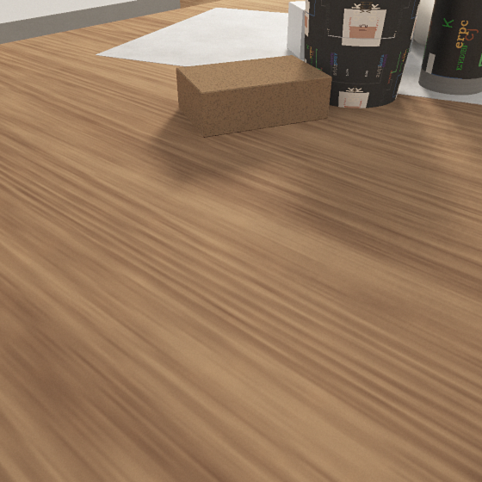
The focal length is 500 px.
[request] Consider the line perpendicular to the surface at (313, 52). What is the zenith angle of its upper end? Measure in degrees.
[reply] 86
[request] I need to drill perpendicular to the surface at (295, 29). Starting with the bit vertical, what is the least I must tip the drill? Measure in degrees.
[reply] 90
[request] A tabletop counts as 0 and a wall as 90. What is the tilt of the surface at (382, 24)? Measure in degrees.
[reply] 87
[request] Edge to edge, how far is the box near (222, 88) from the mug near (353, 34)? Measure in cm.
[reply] 0.8
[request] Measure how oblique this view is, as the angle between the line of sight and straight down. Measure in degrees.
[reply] 55
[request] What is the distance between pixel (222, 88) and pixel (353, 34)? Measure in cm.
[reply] 12.0
